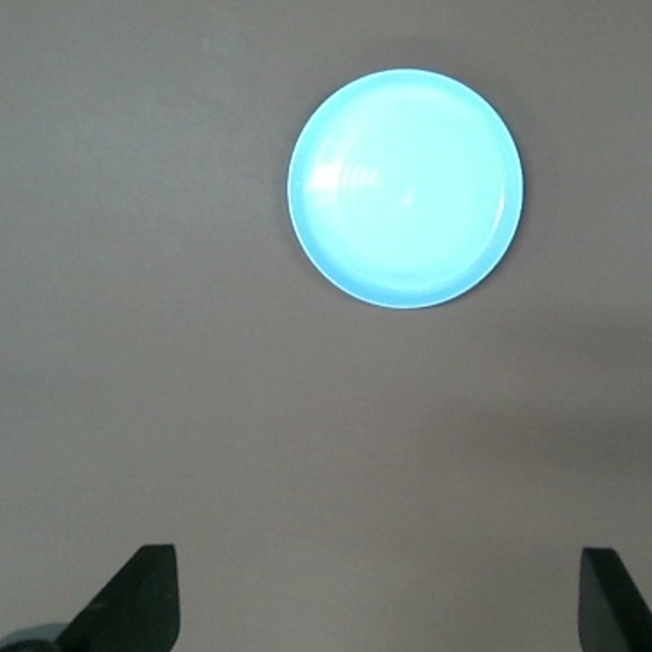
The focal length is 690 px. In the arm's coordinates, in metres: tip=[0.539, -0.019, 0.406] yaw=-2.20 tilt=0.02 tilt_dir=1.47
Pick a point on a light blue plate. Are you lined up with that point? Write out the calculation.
Light blue plate: at (406, 166)
Spot straight below the gripper: (419, 353)
Error right in the image ~ -0.008 m
Error up in the image ~ 0.152 m
Image right, in the arm's axes = (cos(yaw), sin(yaw)) = (cos(-2.20), sin(-2.20)) = (-0.589, -0.808)
Image up, in the arm's axes = (-sin(yaw), cos(yaw)) = (0.808, -0.589)
Move = error right * image right + error up * image up = -0.008 * (-0.589, -0.808) + 0.152 * (0.808, -0.589) = (0.128, -0.083) m
Target = tip + move = (0.539, -0.019) + (0.128, -0.083) = (0.667, -0.102) m
Length of the move = sqrt(0.128**2 + (-0.083)**2) = 0.153 m
Lined up (within 0.02 m)? 0.153 >= 0.02, so no
